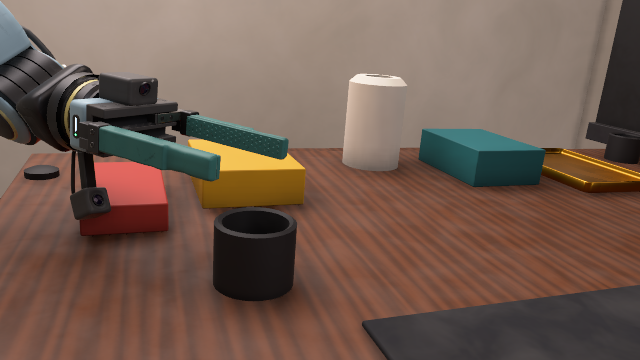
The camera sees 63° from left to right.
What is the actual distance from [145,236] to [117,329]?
0.160 m

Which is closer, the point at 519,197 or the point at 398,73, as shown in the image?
the point at 519,197

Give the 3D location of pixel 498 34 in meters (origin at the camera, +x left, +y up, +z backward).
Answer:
(-0.827, 0.674, -2.400)

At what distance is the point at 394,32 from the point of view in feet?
7.302

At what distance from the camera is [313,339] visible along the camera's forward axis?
1.159 ft

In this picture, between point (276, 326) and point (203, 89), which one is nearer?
point (276, 326)

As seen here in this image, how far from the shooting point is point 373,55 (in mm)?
2224

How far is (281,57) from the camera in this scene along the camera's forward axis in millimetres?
2094

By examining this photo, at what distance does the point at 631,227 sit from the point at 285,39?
1660mm

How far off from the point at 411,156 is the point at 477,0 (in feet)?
5.523

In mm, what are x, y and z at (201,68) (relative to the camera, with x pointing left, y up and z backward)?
(458, 431, -2003)

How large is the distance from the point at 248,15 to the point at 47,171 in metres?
1.501

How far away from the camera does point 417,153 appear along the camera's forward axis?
940 millimetres

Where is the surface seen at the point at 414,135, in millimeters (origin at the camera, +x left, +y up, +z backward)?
(-439, 207, -2406)

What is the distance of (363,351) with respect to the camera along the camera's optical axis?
344 mm

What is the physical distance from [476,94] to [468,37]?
27.1 centimetres

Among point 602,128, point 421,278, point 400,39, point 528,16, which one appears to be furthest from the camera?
point 528,16

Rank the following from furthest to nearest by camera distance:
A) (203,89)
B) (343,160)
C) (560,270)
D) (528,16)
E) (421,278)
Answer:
(528,16) → (203,89) → (343,160) → (560,270) → (421,278)

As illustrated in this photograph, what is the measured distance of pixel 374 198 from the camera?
66.5 cm

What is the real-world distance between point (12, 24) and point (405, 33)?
1.960 meters

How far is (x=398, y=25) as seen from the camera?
7.292ft

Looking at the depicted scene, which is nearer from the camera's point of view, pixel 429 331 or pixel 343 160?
pixel 429 331

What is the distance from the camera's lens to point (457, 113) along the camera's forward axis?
2449 millimetres
